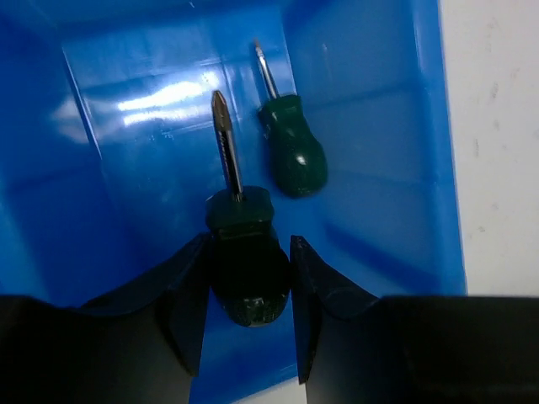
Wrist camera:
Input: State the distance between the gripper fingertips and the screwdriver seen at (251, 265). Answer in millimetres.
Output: Approximately 27 mm
